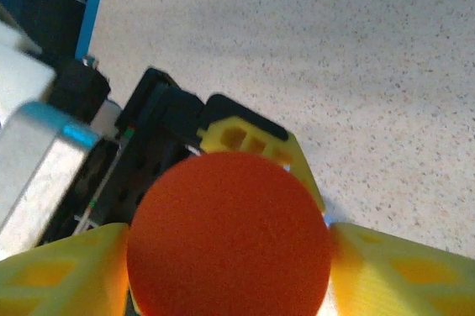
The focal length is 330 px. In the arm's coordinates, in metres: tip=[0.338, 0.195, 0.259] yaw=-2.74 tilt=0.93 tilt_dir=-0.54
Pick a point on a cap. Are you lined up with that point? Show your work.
Cap: pixel (227, 236)
Where the gripper would land if it went straight down: (228, 239)
Offset right in the picture ≈ 0.010 m
Offset up in the picture ≈ 0.003 m
Picture right, in the arm's axes = (cos(yaw), sin(yaw)) = (cos(-2.74), sin(-2.74)) = (-0.920, -0.391)
Picture up, in the arm's axes = (-sin(yaw), cos(yaw)) = (0.391, -0.920)
Move = offset right × picture right + offset up × picture up = 0.010 × (-0.920, -0.391) + 0.003 × (0.391, -0.920) = (-0.008, -0.007) m
New position = tip + move = (0.338, 0.195) + (-0.008, -0.007) = (0.330, 0.188) m
Length of the move = √((-0.008)² + (-0.007)²) = 0.011 m
Lined up (within 0.02 m)? 0.011 < 0.02, so yes
